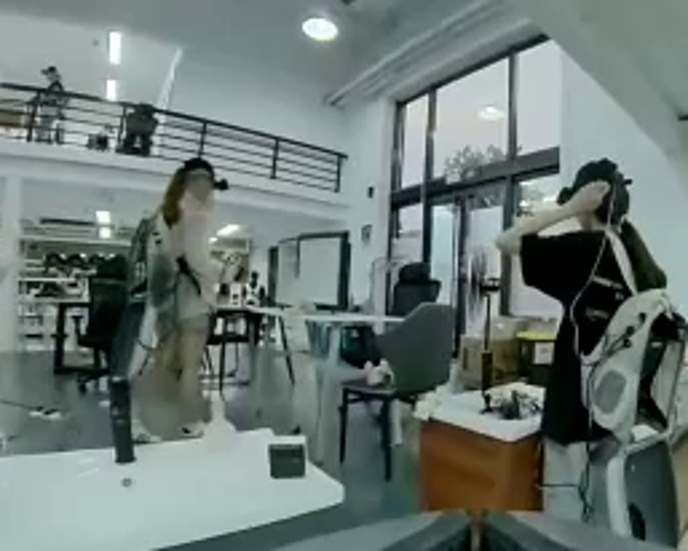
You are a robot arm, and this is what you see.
Estimate how far from the lens the table at pixel (119, 517) is. Measure in centimetres. Answer in JSON. -> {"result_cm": 62}
What's the distance from my viewpoint to the point at (469, 506)? Measure in centimetres. Answer in JSON. -> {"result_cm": 112}
How far into the scene is the point at (212, 6), counting from the camera? Measure in centimetres. Answer in JSON. -> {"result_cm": 603}
By what amount is the point at (469, 247) deeper than the point at (667, 220)? Measure in centimetres. Answer in JSON. -> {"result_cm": 257}
Of the point at (293, 169) and the point at (488, 113), which is a longer way from the camera? Answer in JSON. -> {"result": "point at (293, 169)"}
How far would I have to move to get from the point at (469, 247) to the table at pixel (119, 517) in a straight line? Measure in centimetres. Answer in JSON. -> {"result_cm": 535}
need distance the point at (469, 506) to the point at (212, 6)
Measure in centimetres. Answer in JSON. -> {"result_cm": 742}
